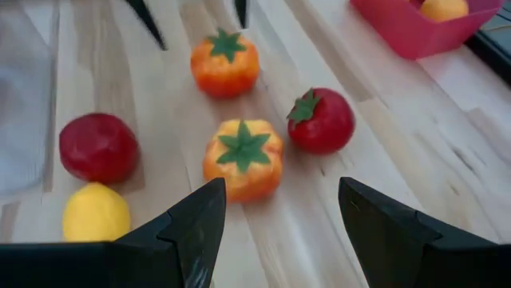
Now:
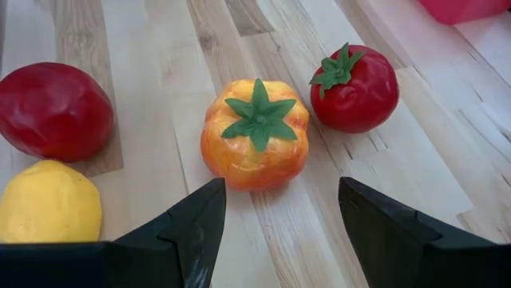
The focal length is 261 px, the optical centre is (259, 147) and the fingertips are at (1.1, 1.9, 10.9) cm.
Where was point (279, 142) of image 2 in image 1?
[257, 164]
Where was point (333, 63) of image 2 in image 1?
[303, 103]
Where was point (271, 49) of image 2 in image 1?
[260, 89]
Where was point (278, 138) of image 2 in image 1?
[257, 162]
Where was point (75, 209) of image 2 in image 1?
[113, 220]
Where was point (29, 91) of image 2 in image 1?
[82, 135]
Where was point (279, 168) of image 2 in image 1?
[259, 185]
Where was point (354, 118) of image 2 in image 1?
[320, 144]
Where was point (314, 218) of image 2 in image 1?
[293, 226]
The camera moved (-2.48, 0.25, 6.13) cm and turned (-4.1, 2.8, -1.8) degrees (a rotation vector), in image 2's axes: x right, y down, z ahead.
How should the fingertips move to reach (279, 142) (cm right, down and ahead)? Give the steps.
In image 1: (257, 164)
Lens distortion: small
Without the rotation = (257, 164) rotated by (4.1, -2.8, 1.8) degrees = (244, 145)
Disparity in x = 244 - 279 = -35 px
Pixels from centre = 244 - 259 = -15 px
Depth = (focal length * move right - pixels from centre * move ahead) / disparity = (261 * (-2.48) - (-15) * 6.13) / (-35) = (-647.28 - (-91.95)) / (-35) = -555.33 / (-35) = 15.9 cm
Right of the camera = (x - centre x) * depth / focal length = (279 - 259) * 15.9 / 261 = 1.2 cm
Down from the camera = (y - centre y) * depth / focal length = (142 - 147) * 15.9 / 261 = -0.3 cm
From the fingertips = (right, down, depth) - fingertips = (1.2, -0.3, 15.9) - (1.1, 1.9, 10.9) = (0.1, -2.2, 5.0) cm
Between the fingers? no
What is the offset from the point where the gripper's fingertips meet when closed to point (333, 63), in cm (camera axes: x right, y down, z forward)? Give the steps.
In image 1: (303, 103)
Lens distortion: small
Without the rotation = (303, 103) rotated by (4.1, -2.8, 1.8) degrees = (292, 85)
Disparity in x = 292 - 333 = -41 px
Pixels from centre = 292 - 259 = 33 px
Depth = (focal length * move right - pixels from centre * move ahead) / disparity = (261 * (-2.48) - 33 * 6.13) / (-41) = (-647.28 - 202.29) / (-41) = -849.57 / (-41) = 20.7 cm
Right of the camera = (x - centre x) * depth / focal length = (333 - 259) * 20.7 / 261 = 5.9 cm
Down from the camera = (y - centre y) * depth / focal length = (63 - 147) * 20.7 / 261 = -6.7 cm
From the fingertips = (right, down, depth) - fingertips = (5.9, -6.7, 20.7) - (1.1, 1.9, 10.9) = (4.8, -8.6, 9.8) cm
Between the fingers? no
